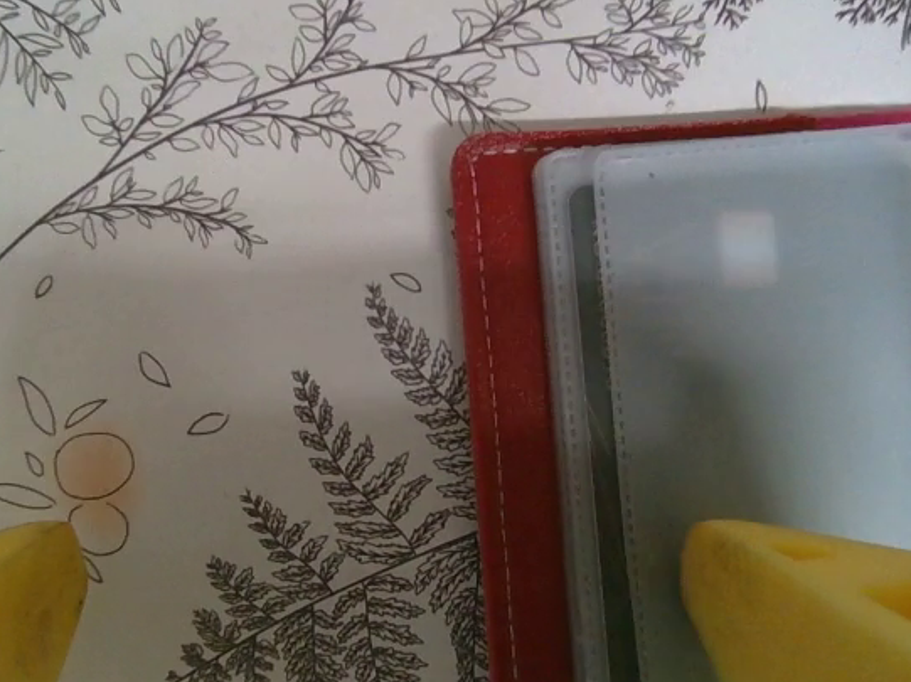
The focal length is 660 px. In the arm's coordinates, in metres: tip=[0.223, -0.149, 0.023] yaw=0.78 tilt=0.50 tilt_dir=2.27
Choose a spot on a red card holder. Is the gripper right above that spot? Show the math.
Red card holder: pixel (514, 445)
Where the gripper would land: (403, 524)
Error right in the picture ≈ 0.017 m
Error up in the picture ≈ 0.013 m
Picture right, in the arm's axes = (cos(yaw), sin(yaw)) = (cos(0.78), sin(0.78)) = (0.711, 0.703)
Picture up, in the arm's axes = (-sin(yaw), cos(yaw)) = (-0.703, 0.711)
Move = error right × picture right + error up × picture up = 0.017 × (0.711, 0.703) + 0.013 × (-0.703, 0.711) = (0.003, 0.021) m
Goal = tip + move = (0.223, -0.149) + (0.003, 0.021) = (0.226, -0.128) m
Distance to move = √(0.003² + 0.021²) = 0.021 m
Lined up (within 0.02 m)? 0.021 ≥ 0.02, so no
